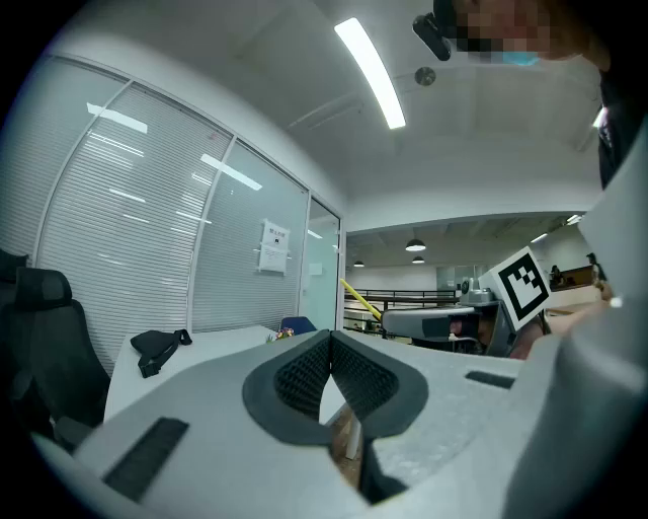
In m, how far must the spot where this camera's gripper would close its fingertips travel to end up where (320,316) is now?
2.07

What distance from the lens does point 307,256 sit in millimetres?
1854

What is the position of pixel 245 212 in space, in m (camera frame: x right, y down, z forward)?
(-0.679, -0.385, 1.175)

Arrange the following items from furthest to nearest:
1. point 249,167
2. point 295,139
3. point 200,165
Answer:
point 295,139
point 249,167
point 200,165

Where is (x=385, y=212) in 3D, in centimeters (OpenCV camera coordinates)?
(97.2, -75.0, 236.3)

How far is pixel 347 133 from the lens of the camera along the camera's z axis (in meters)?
1.97

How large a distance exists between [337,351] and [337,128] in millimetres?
2693

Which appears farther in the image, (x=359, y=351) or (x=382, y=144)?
(x=382, y=144)

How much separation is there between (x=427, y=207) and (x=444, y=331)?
246.5cm

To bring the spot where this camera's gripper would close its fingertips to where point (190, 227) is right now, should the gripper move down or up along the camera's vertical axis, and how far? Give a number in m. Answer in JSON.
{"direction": "up", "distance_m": 0.256}

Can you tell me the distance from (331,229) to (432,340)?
2.33 m

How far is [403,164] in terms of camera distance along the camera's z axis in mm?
2287

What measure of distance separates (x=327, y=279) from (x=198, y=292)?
1.64 meters

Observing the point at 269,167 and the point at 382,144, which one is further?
the point at 382,144

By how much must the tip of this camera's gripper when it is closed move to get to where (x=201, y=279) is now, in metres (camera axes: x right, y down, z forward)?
(-0.858, 0.093, 0.765)

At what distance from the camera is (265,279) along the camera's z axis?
131.9 cm

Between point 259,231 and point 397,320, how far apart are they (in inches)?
53.16

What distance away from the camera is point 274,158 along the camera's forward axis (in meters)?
1.41

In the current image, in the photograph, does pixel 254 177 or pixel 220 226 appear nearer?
pixel 220 226

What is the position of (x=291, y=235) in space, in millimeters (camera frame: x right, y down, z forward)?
(-376, -239, 1607)

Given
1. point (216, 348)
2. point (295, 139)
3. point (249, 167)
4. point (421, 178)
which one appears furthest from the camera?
point (421, 178)

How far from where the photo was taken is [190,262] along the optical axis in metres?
0.81

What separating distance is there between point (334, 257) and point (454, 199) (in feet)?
6.69

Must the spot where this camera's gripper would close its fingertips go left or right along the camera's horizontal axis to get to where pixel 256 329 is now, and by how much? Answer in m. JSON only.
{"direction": "left", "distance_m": 0.555}

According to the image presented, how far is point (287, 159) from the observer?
5.131 ft

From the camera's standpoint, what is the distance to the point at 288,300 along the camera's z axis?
151.5cm

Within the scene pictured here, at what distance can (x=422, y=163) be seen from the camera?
2094 millimetres
